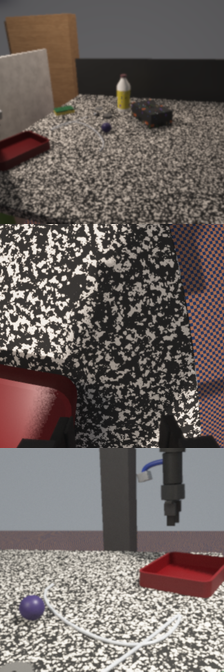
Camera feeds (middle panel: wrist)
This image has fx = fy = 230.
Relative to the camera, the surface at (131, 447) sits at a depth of two hundred thirty-two millimetres.
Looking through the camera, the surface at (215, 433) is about one thousand nine millimetres away.
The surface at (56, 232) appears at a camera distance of one hundred ninety-four millimetres.
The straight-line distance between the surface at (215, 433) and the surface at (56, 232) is one thousand one hundred fifty-nine millimetres.
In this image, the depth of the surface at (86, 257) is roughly one hundred ninety-eight millimetres.
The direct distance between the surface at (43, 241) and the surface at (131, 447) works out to two hundred thirty-one millimetres.
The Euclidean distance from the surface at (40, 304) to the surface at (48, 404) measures one hundred millimetres.
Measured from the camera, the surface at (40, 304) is two hundred six millimetres away.
